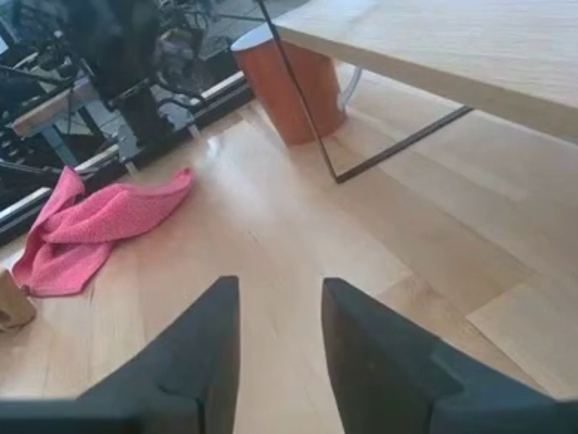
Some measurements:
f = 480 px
In this picture, how far from the camera is the point at (288, 233), in cm? Reply in plain English. -> 41.3 cm from the camera.
Is it the point at (40, 409) or the point at (316, 14) that's closer to the camera? Reply in plain English. -> It looks like the point at (40, 409) is nearer.
How far does the camera sit from the point at (377, 355), in cm? Reply in plain English. -> The camera is 7.5 cm from the point at (377, 355).
The point at (417, 149) or the point at (455, 328), farther from camera? Reply in plain English. -> I'd go with the point at (417, 149).
